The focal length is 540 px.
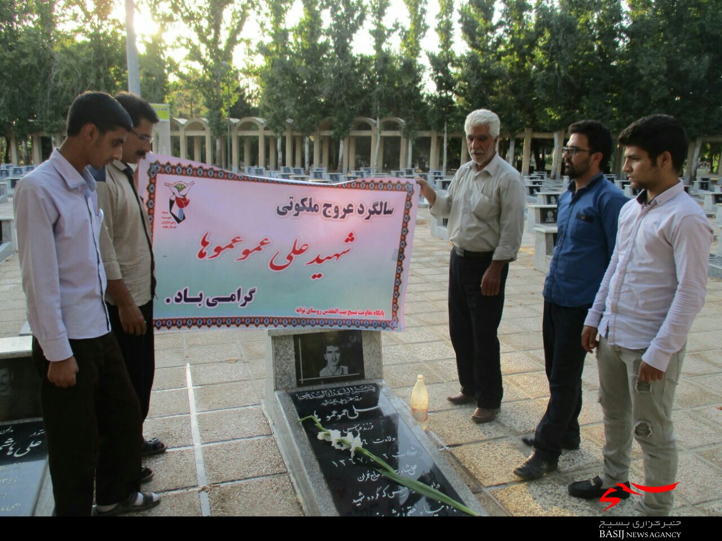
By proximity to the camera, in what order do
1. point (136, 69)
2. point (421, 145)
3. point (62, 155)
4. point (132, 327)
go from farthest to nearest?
point (421, 145) → point (136, 69) → point (132, 327) → point (62, 155)

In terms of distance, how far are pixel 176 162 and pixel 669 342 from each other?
2.63 meters

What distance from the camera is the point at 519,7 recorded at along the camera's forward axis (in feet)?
96.8

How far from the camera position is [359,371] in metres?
3.49

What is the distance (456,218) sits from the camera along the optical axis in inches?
139

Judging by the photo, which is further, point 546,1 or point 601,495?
point 546,1

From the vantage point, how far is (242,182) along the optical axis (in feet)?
10.7

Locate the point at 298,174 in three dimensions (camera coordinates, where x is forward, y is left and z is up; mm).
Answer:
(29484, 3383, 5190)

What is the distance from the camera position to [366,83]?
109 feet

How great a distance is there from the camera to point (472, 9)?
30.5 metres

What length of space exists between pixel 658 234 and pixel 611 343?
522 millimetres

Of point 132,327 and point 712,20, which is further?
point 712,20

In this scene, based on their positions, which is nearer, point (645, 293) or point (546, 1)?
point (645, 293)

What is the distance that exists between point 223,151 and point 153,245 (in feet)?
118

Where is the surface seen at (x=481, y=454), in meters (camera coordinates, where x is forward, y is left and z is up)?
(3.10, -0.69, -1.05)

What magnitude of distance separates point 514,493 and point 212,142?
41.8 metres

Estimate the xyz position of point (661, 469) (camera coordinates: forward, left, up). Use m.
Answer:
(2.32, -1.29, -0.85)

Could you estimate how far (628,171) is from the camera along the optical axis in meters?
2.36

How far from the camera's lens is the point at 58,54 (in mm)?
31688

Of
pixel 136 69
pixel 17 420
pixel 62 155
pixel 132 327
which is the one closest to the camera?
pixel 62 155

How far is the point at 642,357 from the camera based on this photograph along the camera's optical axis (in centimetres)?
225

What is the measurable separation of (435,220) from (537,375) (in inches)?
324

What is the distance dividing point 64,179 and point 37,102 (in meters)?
37.1
